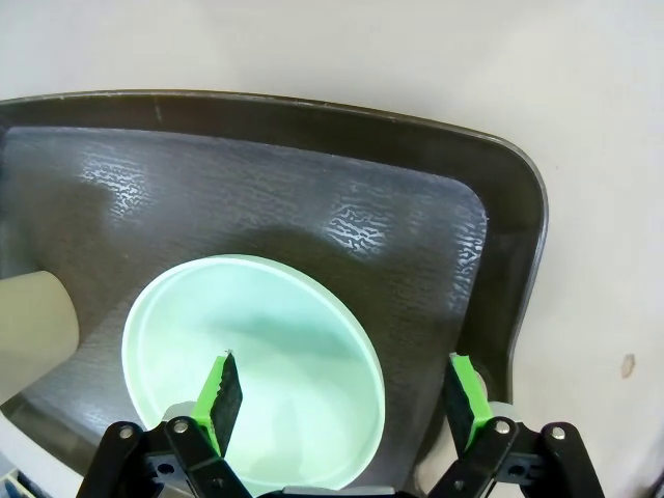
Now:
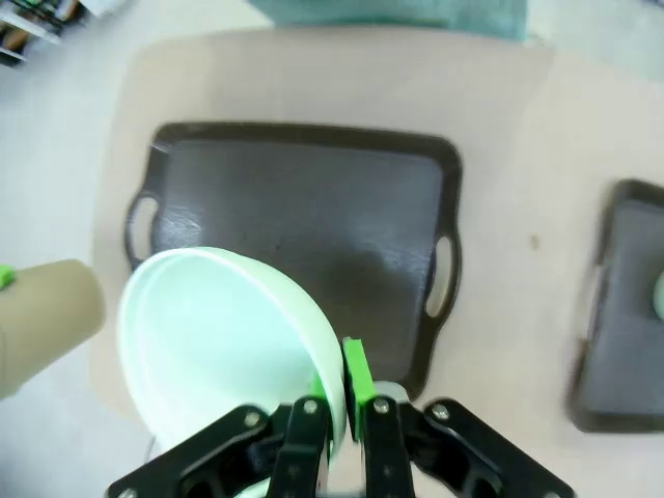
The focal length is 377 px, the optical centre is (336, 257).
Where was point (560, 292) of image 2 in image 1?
[638, 435]
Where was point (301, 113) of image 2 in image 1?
[177, 61]
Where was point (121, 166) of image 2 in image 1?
out of view
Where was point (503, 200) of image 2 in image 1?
[599, 286]
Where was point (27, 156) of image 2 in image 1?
out of view
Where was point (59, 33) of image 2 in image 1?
out of view
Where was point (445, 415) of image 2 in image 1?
on the gripper
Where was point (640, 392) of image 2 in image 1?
out of view
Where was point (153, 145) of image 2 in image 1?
out of view
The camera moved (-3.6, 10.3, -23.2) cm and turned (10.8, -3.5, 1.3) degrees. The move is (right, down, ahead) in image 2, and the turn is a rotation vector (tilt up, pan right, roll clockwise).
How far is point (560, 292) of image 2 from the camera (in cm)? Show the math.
Match in image 1: (638, 435)
Lens distortion: too large to triangulate
Depth by eye: about 36.3 cm
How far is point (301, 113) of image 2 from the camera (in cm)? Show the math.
Match in image 1: (177, 61)
Lens distortion: too large to triangulate
Depth by eye: about 43.0 cm
